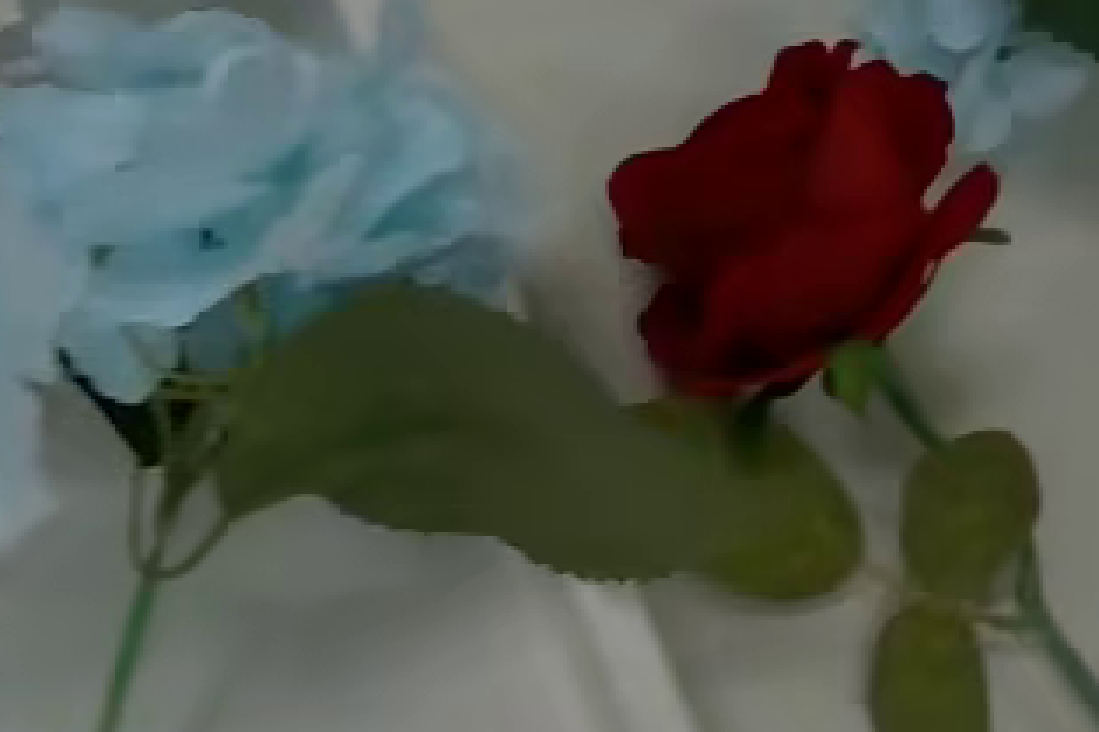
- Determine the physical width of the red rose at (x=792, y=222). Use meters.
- 0.060 meters
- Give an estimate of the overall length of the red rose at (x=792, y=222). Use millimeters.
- 89 millimeters
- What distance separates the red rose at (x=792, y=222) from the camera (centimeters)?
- 29.3 centimeters
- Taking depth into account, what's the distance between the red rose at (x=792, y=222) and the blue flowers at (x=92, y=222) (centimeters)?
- 14.2 centimeters
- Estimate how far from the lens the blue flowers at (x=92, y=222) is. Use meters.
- 0.221 meters
